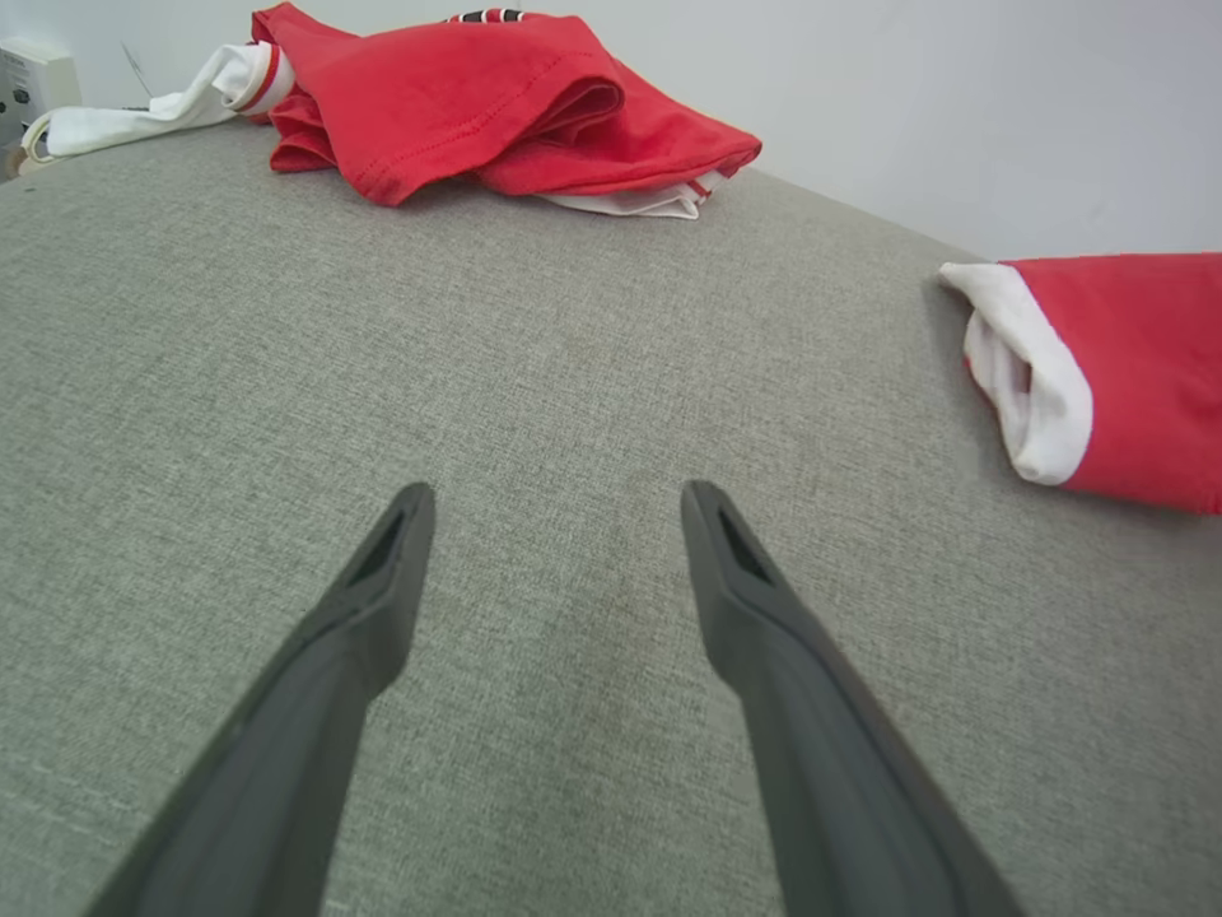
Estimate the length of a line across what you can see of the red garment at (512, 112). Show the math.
Physical size ≈ 18.8 cm
Opposite edges: (284, 101), (720, 123)
Size in pixels = sqrt((720 - 284)^2 + (123 - 101)^2) = 437 px
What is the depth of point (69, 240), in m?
0.204
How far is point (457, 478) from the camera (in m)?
0.167
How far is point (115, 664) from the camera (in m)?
0.130
